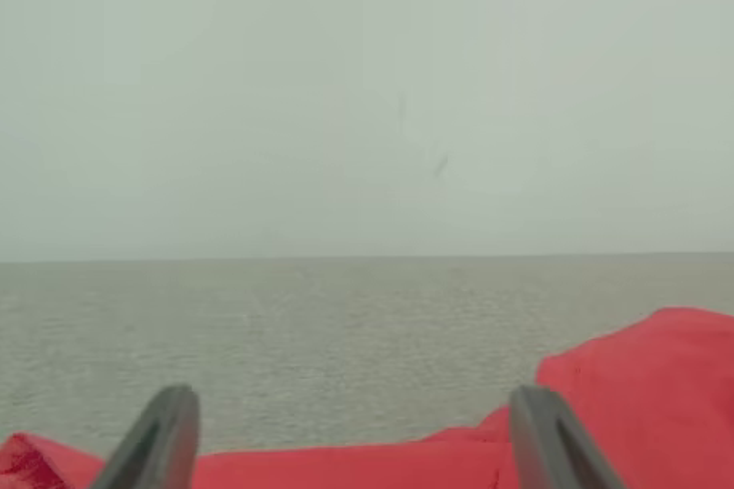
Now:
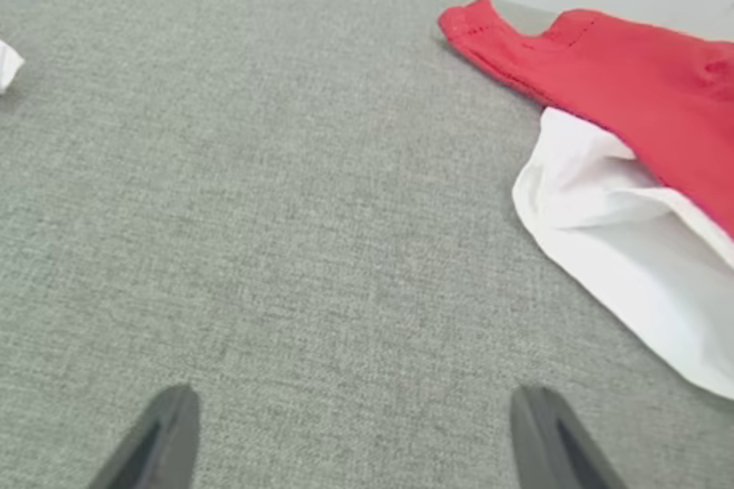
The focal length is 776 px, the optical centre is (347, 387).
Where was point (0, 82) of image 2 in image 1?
out of view
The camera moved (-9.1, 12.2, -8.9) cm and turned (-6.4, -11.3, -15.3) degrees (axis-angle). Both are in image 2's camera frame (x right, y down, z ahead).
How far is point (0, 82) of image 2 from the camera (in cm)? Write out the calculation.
Match in image 1: out of view, so can't triangulate
Depth ≈ 22.6 cm
